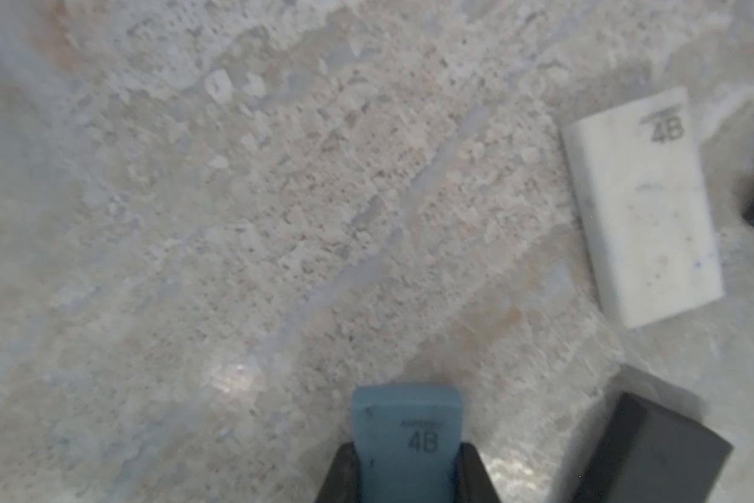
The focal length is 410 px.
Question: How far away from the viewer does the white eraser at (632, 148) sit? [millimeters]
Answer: 85 mm.

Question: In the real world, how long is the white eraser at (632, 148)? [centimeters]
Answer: 4.4 cm.

